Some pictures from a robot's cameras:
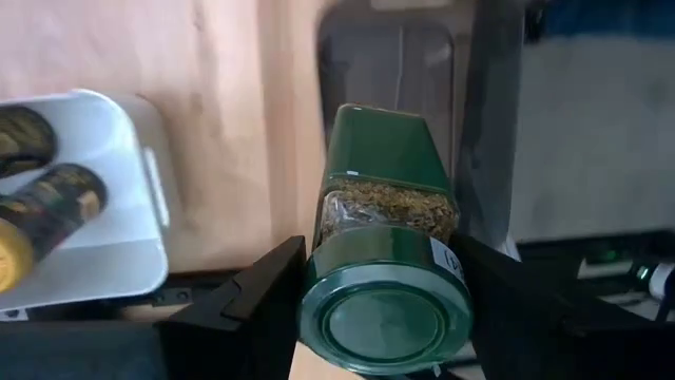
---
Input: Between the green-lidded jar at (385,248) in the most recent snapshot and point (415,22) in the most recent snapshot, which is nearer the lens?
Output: The green-lidded jar at (385,248) in the most recent snapshot is closer to the camera.
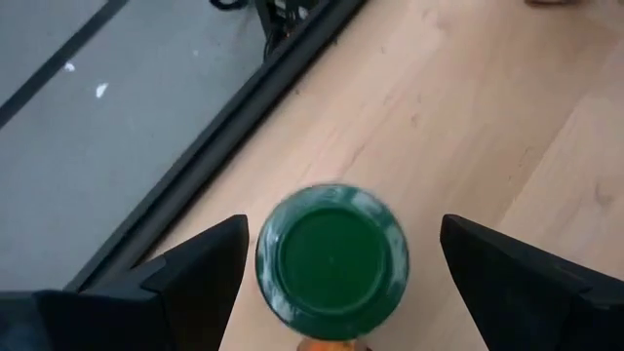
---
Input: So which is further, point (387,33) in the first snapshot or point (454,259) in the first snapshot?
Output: The farther one is point (387,33) in the first snapshot.
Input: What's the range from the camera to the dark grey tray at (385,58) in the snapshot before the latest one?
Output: The camera is 292 mm from the dark grey tray at (385,58) in the snapshot before the latest one.
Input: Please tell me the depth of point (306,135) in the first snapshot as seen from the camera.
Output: Approximately 302 mm.
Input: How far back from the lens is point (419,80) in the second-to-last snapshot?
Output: Depth: 303 mm.
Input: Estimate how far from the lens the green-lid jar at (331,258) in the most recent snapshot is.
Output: The camera is 89 mm from the green-lid jar at (331,258) in the most recent snapshot.
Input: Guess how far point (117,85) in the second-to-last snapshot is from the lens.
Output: About 264 mm from the camera.
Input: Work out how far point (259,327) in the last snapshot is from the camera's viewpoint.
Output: 185 mm from the camera.
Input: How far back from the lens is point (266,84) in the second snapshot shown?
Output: About 201 mm from the camera.
